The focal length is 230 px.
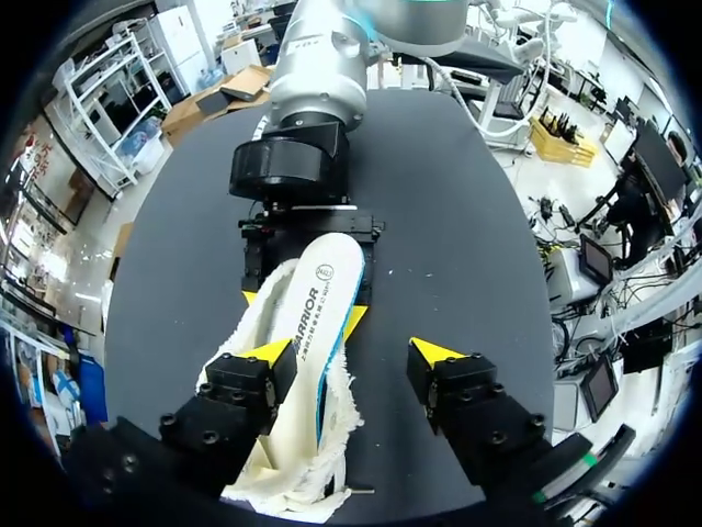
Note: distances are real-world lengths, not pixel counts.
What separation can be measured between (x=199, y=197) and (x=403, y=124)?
0.36m

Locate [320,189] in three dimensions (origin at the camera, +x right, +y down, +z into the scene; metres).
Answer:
(-0.020, -0.042, 0.139)

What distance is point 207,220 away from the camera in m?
0.28

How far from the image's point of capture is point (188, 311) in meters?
0.23

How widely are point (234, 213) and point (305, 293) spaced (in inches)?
7.62

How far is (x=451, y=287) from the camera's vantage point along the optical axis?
21.7 centimetres

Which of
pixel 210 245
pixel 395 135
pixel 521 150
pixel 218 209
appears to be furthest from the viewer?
pixel 521 150

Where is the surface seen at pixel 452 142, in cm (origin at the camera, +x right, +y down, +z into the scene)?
(15.7, -18.3, 31.2)

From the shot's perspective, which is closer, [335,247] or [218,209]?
[335,247]

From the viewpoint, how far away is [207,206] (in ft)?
0.97

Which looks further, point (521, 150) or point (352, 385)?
point (521, 150)

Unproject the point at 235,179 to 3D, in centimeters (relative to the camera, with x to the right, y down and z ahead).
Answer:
(-7.0, -4.6, 11.9)

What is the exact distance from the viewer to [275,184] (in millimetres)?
118

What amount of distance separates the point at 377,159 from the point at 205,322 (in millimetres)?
302

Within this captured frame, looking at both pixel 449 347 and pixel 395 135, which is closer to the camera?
pixel 449 347

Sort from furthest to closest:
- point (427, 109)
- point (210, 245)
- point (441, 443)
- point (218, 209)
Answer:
point (427, 109) → point (218, 209) → point (210, 245) → point (441, 443)

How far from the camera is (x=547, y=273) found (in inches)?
29.01

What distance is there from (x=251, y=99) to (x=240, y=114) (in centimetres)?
72.4

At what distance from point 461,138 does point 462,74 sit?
1874 millimetres

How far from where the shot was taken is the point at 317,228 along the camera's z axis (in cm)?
17.8

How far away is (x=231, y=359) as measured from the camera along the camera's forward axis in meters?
0.08

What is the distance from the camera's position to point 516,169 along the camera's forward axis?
4.236 ft

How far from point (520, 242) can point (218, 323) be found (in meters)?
0.37
